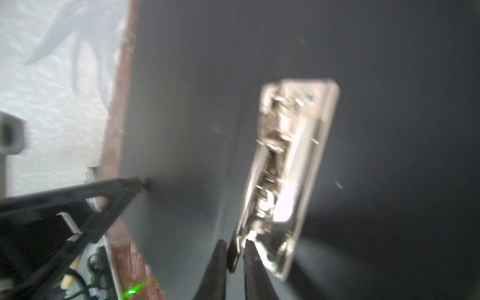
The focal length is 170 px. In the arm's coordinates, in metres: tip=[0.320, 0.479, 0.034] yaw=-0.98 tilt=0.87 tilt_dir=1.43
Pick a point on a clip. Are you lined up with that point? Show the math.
Clip: pixel (285, 168)
Going straight down, the gripper lands at: (251, 236)
Error right in the image ~ 0.025 m
Error up in the image ~ 0.041 m
Image right, in the arm's axes = (cos(yaw), sin(yaw)) = (cos(-0.98), sin(-0.98)) = (0.557, -0.830)
Image up, in the arm's axes = (-sin(yaw), cos(yaw)) = (0.830, 0.557)
Move = error right * image right + error up * image up = 0.025 * (0.557, -0.830) + 0.041 * (0.830, 0.557) = (0.048, 0.002) m
Goal = tip + move = (0.320, 0.479) + (0.048, 0.002) = (0.368, 0.481) m
Distance to move = sqrt(0.048**2 + 0.002**2) = 0.048 m
Lined up (within 0.02 m)? 0.048 >= 0.02, so no
